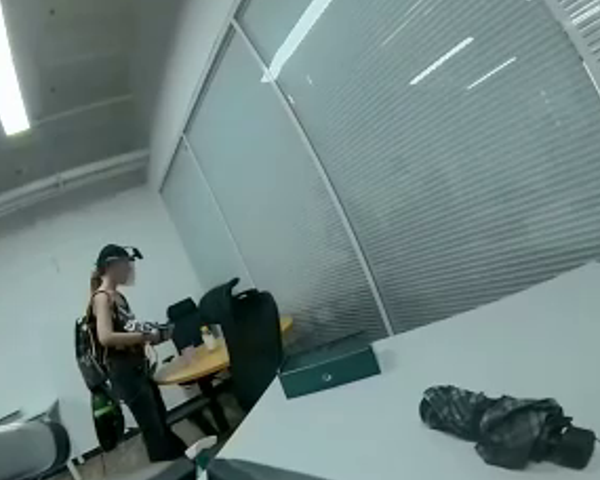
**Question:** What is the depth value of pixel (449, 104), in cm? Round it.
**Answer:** Its depth is about 102 cm.

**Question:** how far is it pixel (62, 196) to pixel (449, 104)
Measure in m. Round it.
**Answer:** ~3.06 m

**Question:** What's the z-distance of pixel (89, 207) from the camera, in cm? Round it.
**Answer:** It's about 259 cm away.

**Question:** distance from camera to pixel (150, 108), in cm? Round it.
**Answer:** Maybe 241 cm.

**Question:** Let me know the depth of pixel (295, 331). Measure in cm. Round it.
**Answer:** Maybe 202 cm.

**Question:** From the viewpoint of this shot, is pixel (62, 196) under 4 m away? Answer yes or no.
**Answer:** Yes

